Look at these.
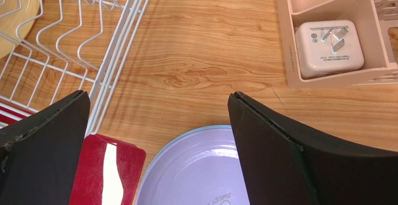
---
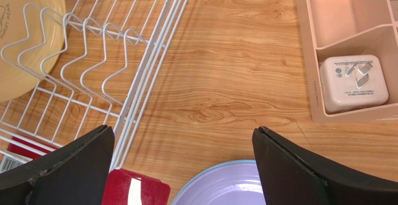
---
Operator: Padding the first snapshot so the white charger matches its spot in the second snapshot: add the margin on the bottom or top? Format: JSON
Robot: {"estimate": "top"}
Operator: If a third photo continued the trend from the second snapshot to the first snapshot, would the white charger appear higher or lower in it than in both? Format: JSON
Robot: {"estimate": "higher"}
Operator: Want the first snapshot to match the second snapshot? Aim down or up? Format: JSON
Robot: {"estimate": "up"}
